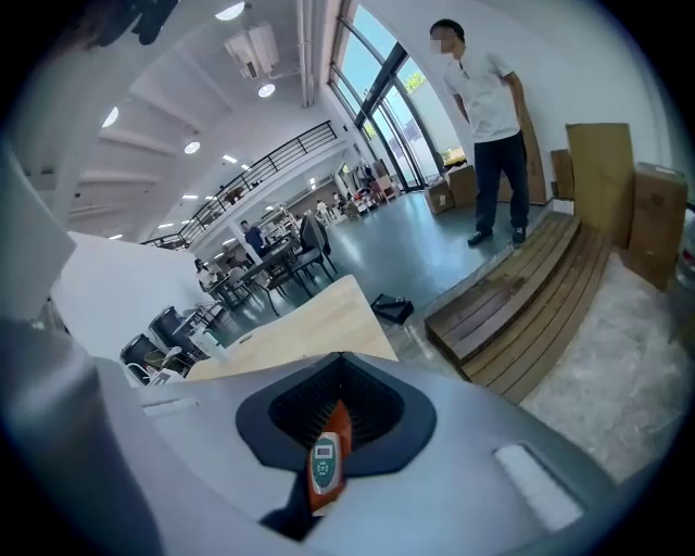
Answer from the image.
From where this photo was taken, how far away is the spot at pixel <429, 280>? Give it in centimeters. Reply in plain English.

Measured from the camera, the spot at pixel <429, 280> is 111.2 centimeters away.

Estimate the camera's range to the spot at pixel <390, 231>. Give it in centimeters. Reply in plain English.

In camera coordinates, the spot at pixel <390, 231> has a depth of 234.4 centimeters.

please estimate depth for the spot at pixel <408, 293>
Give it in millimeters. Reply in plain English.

Along the camera's viewing axis, the spot at pixel <408, 293> is 1128 millimeters out.

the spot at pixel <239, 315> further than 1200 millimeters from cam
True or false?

true

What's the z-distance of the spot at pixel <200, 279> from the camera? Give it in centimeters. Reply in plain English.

The spot at pixel <200, 279> appears at a camera distance of 323.9 centimeters.

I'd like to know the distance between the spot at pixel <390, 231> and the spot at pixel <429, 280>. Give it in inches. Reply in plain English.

The spot at pixel <429, 280> lies at a distance from the spot at pixel <390, 231> of about 55.3 inches.

